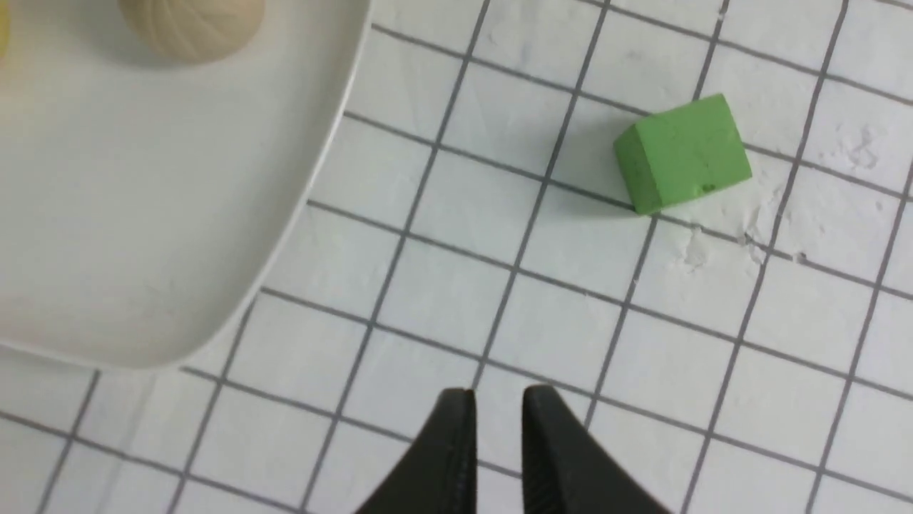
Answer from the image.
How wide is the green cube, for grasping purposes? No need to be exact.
Approx. 5 cm
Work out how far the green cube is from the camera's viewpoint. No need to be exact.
Approx. 24 cm
